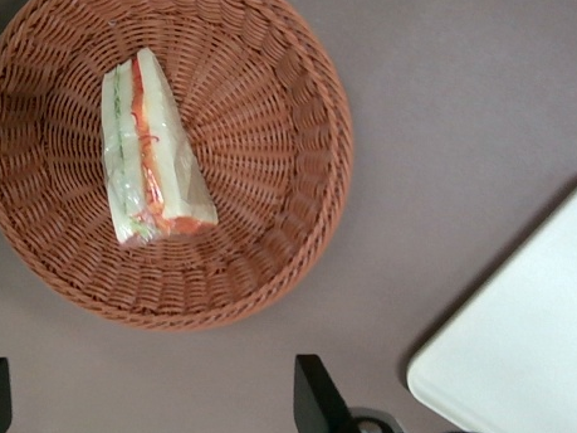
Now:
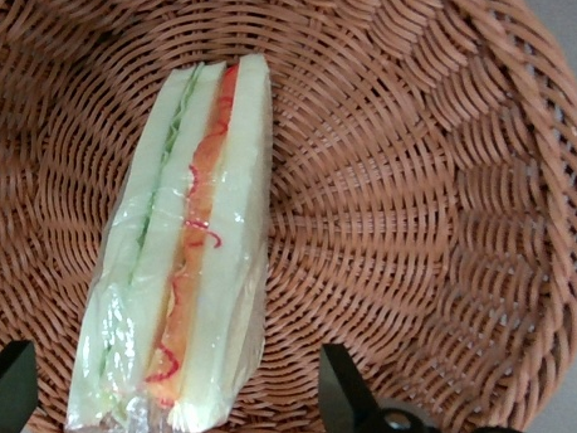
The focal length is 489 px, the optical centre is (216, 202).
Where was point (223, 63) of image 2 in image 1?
[129, 60]
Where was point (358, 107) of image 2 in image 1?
[210, 56]
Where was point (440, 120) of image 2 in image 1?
[252, 45]
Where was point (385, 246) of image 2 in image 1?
[254, 123]
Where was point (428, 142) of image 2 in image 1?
[252, 60]
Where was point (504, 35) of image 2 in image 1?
out of view
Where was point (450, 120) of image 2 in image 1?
[255, 43]
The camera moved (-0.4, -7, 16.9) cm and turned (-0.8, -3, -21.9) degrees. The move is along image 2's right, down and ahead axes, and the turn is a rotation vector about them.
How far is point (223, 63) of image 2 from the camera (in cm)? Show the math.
In image 1: (129, 60)
Lens distortion: small
With the camera's turn undone = (129, 60) rotated by (0.8, 3, 21.9) degrees = (215, 36)
Disparity in y = 36 - 63 = -27 px
Pixels from centre = 36 - 202 = -166 px
Depth = (focal length * move down - pixels from centre * move ahead) / disparity = (489 * (-7) - (-166) * 16.9) / (-27) = (-3423 - (-2805.4)) / (-27) = -617.6 / (-27) = 22.9 cm
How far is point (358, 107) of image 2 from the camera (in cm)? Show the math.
In image 1: (210, 56)
Lens distortion: small
With the camera's turn undone = (210, 56) rotated by (0.8, 3, 21.9) degrees = (292, 61)
Disparity in x = 292 - 358 = -66 px
Pixels from centre = 292 - 216 = 76 px
Depth = (focal length * move right - pixels from centre * move ahead) / disparity = (489 * (-0.4) - 76 * 16.9) / (-66) = (-195.6 - 1284.4) / (-66) = -1480 / (-66) = 22.4 cm
